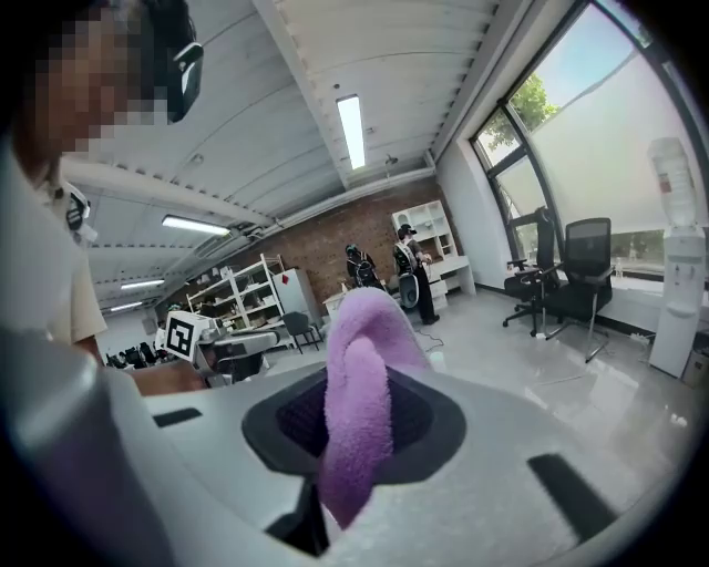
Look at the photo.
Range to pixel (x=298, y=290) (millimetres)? Estimated at 3036 mm.
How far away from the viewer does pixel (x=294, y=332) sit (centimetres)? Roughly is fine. 267 cm or so.
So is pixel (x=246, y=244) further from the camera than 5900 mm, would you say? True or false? false
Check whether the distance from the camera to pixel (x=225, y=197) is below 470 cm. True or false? true
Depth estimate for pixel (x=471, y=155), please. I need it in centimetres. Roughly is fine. Approximately 197 cm.
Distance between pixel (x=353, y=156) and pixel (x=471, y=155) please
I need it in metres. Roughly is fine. The distance is about 1.90 m.
